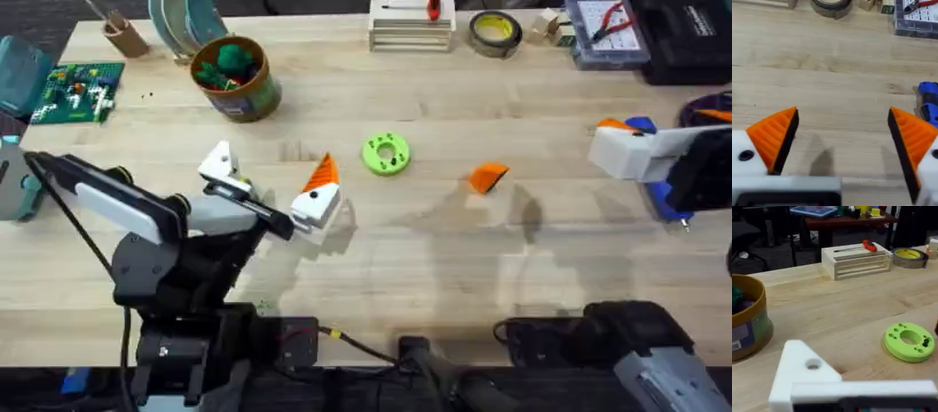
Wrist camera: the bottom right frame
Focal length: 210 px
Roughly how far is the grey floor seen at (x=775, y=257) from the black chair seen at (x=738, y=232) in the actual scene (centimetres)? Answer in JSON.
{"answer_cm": 71}
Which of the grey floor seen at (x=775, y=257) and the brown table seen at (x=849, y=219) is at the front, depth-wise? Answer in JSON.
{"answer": "brown table"}
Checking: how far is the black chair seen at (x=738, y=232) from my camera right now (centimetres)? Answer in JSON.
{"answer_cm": 212}
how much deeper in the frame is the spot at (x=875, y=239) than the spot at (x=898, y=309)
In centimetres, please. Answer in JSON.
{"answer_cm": 275}
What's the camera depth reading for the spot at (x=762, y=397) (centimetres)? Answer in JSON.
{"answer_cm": 30}
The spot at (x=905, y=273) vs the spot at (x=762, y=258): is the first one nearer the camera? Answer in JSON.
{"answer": true}
